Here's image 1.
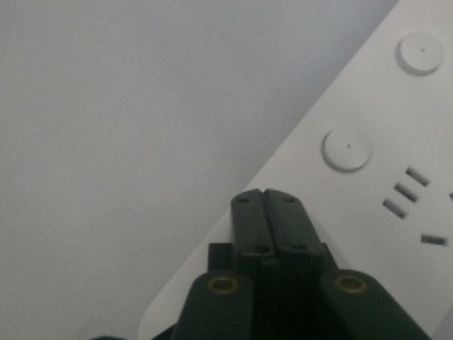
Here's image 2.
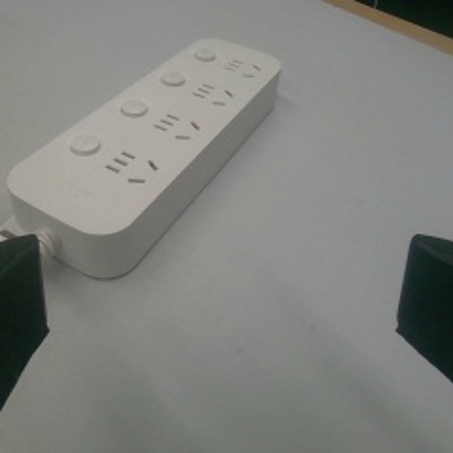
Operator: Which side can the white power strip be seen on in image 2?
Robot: left
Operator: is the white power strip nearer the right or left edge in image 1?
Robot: right
